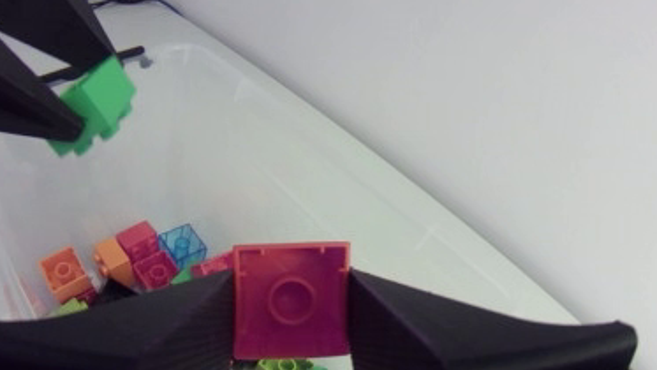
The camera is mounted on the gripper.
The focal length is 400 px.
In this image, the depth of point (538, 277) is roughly four hundred forty-two millimetres.
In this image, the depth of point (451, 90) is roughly four hundred thirty-four millimetres.
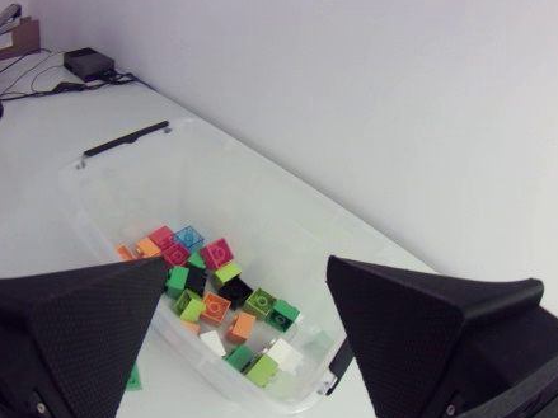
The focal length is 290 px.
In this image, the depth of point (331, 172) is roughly five hundred seventy-one millimetres.
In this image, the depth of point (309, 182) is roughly six hundred eleven millimetres.
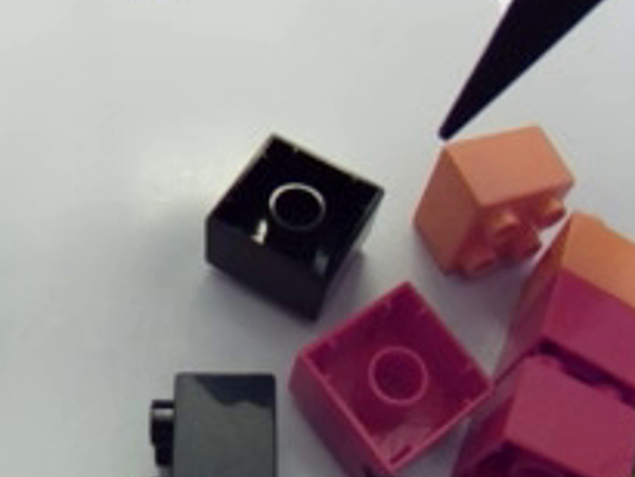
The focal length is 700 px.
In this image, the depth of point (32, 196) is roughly one hundred eighty-one millimetres.
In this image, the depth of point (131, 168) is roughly one hundred ninety millimetres.
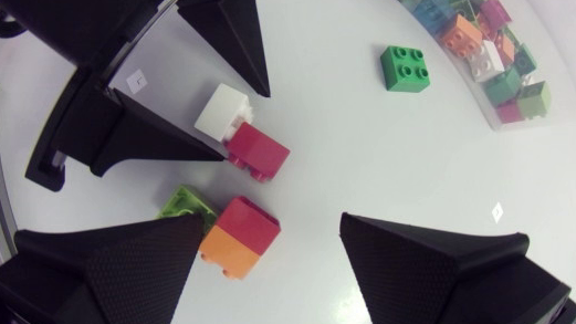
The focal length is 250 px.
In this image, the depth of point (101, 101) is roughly seventy-six millimetres.
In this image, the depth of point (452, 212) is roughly one hundred seventy-five millimetres.
